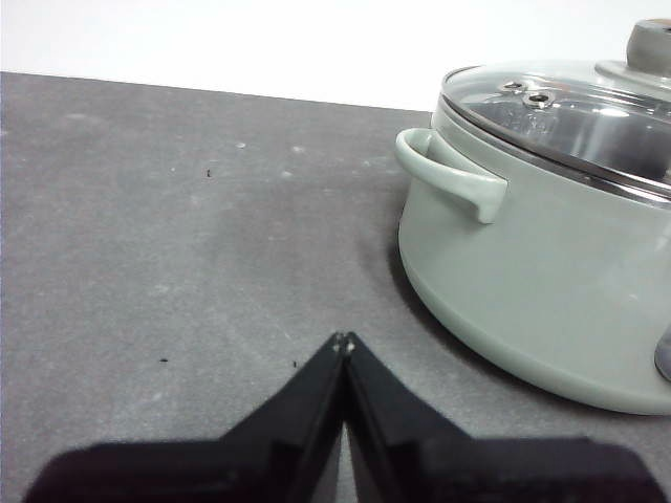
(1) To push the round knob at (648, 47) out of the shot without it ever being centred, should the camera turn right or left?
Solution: left
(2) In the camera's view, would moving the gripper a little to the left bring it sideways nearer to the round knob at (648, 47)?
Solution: no
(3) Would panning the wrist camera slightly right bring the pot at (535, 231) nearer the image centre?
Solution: yes
